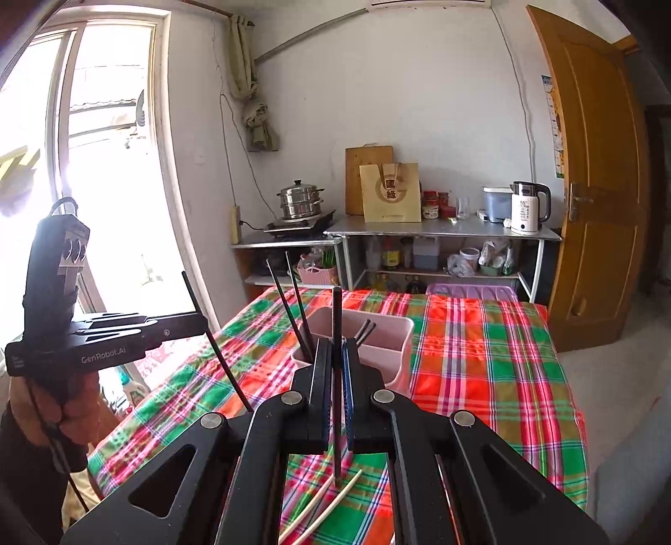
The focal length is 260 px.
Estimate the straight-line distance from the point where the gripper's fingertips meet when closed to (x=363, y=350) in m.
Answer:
0.204

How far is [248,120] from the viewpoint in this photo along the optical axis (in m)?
1.449

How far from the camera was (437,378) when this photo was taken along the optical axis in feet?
1.263

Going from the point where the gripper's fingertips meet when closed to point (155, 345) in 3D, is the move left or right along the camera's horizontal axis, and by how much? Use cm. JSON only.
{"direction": "left", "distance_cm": 12.6}

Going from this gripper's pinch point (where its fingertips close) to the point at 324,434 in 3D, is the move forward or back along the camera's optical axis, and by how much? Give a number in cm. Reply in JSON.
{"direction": "back", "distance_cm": 6.2}

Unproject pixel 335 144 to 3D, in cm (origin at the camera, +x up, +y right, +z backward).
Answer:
(89.6, 1.5, -152.7)

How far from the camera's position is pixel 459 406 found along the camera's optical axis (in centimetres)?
32.3

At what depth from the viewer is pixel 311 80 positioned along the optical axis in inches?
53.37

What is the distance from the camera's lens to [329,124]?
58.04 inches

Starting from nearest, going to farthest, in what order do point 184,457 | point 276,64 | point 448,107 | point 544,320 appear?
point 184,457 < point 544,320 < point 448,107 < point 276,64

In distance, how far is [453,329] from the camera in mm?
496

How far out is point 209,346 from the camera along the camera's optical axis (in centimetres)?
55.3

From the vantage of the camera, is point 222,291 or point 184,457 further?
point 222,291

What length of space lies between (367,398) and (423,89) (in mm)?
1701

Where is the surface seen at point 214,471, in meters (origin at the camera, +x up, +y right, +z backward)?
(-0.051, -0.032, -0.050)

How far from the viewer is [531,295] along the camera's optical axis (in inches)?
40.67

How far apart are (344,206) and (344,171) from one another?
0.764ft

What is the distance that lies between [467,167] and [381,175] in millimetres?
567

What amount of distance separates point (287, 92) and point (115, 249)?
2.705 m

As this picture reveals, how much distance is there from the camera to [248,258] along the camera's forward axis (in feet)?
5.505

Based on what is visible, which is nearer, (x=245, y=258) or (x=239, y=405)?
(x=239, y=405)

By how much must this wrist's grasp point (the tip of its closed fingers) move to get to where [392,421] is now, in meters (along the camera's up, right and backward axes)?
(-0.006, 0.017, 0.060)

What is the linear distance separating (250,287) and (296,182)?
767 mm

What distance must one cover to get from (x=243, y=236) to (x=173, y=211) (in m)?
0.514

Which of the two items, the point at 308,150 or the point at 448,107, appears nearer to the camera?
the point at 448,107

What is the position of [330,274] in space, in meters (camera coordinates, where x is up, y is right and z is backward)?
(0.036, -0.017, -1.395)

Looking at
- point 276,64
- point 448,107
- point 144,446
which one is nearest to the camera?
point 144,446
